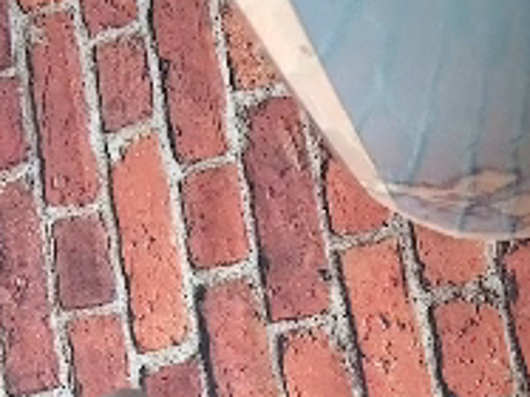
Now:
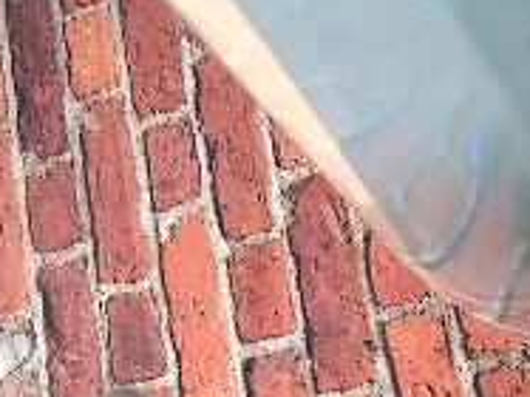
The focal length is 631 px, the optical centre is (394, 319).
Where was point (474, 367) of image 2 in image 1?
[429, 298]
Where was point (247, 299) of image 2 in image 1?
[200, 224]
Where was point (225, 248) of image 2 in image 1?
[177, 171]
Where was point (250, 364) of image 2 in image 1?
[202, 292]
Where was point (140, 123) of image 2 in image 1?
[89, 38]
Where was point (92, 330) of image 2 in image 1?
[38, 254]
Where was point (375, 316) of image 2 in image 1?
[331, 245]
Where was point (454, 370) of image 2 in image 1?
[409, 301]
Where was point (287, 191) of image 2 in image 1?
[243, 113]
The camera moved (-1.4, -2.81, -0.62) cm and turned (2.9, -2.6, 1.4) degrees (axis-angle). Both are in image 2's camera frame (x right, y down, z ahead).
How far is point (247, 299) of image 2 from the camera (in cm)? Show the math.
Same point in image 1: (200, 224)
Lens distortion: small, but non-square pixels can throw off triangulation
Depth by eye ≈ 59.6 cm
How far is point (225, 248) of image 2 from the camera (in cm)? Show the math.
Same point in image 1: (177, 171)
Lens distortion: small, but non-square pixels can throw off triangulation
Depth by eye ≈ 60.8 cm
